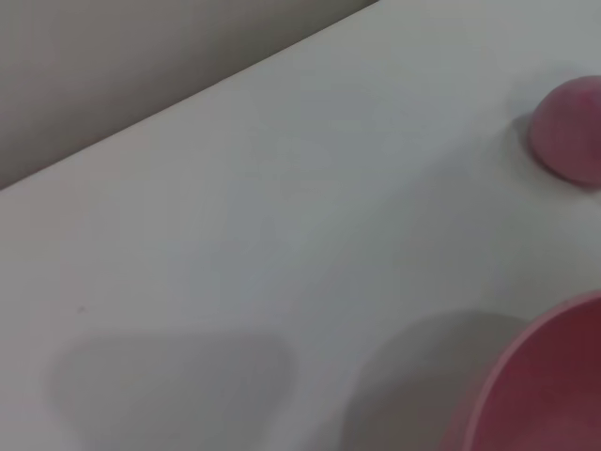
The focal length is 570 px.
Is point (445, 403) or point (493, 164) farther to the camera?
point (493, 164)

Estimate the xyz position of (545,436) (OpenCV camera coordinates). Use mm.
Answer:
(106, 89, 245)

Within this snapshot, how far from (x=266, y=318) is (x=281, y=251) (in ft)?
0.13

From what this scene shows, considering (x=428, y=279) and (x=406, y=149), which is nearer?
(x=428, y=279)

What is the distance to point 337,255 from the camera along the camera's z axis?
29.6 cm

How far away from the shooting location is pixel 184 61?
362 millimetres

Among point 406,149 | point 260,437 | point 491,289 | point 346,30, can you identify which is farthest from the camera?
point 346,30

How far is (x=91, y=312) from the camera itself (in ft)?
0.89

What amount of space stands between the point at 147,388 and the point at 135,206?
10.0 cm

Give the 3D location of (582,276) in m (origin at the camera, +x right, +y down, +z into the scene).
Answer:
(0.149, 0.025, 0.299)

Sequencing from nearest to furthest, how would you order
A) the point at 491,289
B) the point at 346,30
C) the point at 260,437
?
the point at 260,437
the point at 491,289
the point at 346,30

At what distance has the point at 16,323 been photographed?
26.5 centimetres

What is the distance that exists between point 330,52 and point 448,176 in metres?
0.12

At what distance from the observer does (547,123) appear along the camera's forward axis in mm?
329

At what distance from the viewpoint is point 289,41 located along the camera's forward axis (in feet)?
1.37

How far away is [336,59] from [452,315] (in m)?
0.19

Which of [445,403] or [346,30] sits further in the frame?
[346,30]

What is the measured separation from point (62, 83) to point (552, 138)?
273 mm

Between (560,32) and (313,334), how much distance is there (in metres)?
0.30

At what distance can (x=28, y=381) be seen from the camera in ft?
0.82

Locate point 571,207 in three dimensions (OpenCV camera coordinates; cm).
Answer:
(15.6, -1.2, 32.4)

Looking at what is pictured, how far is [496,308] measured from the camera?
11.22 inches

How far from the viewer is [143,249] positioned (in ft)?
0.95
